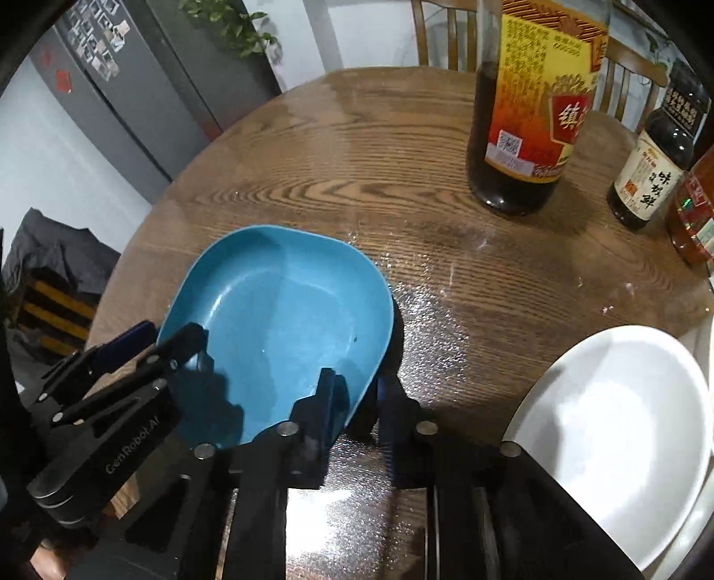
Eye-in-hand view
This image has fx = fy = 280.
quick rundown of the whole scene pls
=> Black gripper hardware reaches over a round wooden table, with a blue dish near the jaws and a white bowl on the right. Bottles with Chinese labels stand toward the upper right. Behind the table are wooden chairs, a grey cabinet or fridge with small pictures on it, and some green leaves.
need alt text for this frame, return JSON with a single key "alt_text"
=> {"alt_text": "Wrist-camera view of black gripper jaws over a wooden table with a blue dish, a white bowl and several bottles."}
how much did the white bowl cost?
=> I can't tell the white bowl's price from a photo.
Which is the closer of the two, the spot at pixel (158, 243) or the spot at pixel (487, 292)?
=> the spot at pixel (487, 292)
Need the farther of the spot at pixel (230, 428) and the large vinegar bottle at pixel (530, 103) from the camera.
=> the spot at pixel (230, 428)
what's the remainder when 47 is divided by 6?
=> 5, since 6 × 7 = 42
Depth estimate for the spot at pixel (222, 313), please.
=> 158 mm
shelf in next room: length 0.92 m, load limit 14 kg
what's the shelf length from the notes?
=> The shelf in the next room is listed as 0.92 m long.
